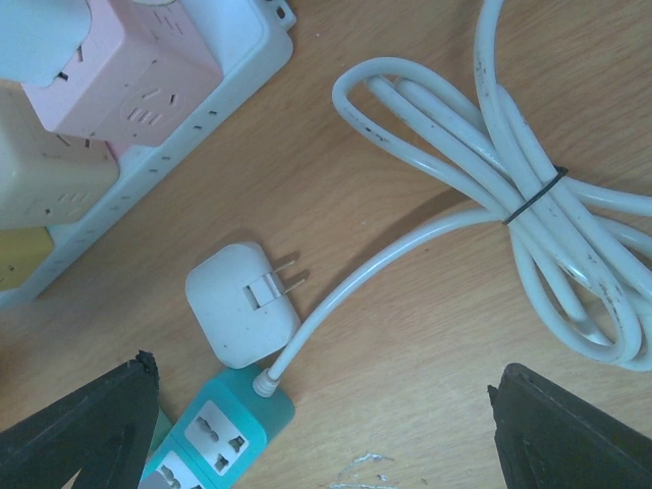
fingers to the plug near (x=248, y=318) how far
approx. 13.9cm
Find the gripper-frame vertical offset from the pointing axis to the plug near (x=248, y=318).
6.6cm down
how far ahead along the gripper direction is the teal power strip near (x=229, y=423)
approx. 8.4cm
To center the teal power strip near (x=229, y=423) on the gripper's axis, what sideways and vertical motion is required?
5.3cm left, 11.6cm down
